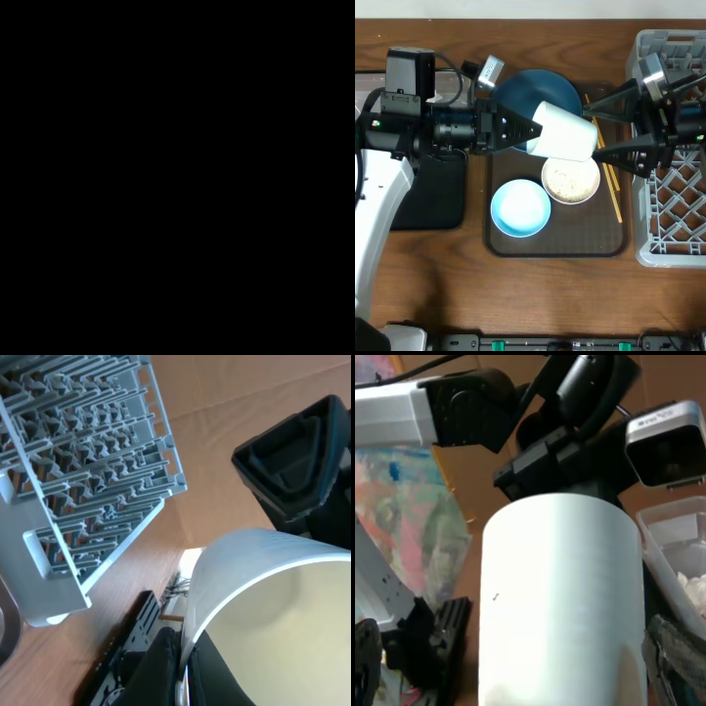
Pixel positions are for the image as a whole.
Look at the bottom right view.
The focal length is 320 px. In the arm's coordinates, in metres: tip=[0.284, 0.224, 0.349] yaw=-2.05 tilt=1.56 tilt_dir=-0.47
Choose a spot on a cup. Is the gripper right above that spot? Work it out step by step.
Cup: pixel (563, 580)
Where the gripper would land: (526, 686)
Error right in the picture ≈ 0.022 m
Error up in the picture ≈ 0.024 m
Picture right, in the arm's axes = (cos(yaw), sin(yaw)) = (cos(-2.05), sin(-2.05)) = (-0.461, -0.887)
Picture up, in the arm's axes = (-sin(yaw), cos(yaw)) = (0.887, -0.461)
Move = error right · picture right + error up · picture up = 0.022 · (-0.461, -0.887) + 0.024 · (0.887, -0.461) = (0.011, -0.031) m
Goal = tip + move = (0.284, 0.224) + (0.011, -0.031) = (0.295, 0.193) m
Distance to move = √(0.011² + (-0.031)²) = 0.033 m
Lined up (within 0.02 m)? 0.033 ≥ 0.02, so no
